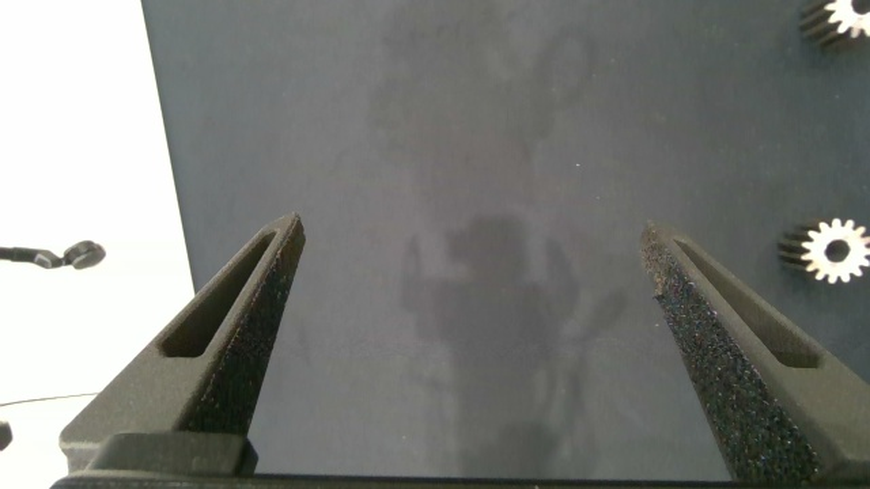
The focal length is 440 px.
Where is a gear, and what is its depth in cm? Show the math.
Position in the image: (825, 249)
Opposite edges: (824, 222), (824, 279)
Apparent size = 279 - 222 = 57 px
Physical size ≈ 3.8 cm
Depth = focal length × physical size / apparent size = 440 × 3.8 / 57 = 29.3 cm
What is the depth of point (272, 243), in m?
0.107
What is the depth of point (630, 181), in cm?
32.3
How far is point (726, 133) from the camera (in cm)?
31.2
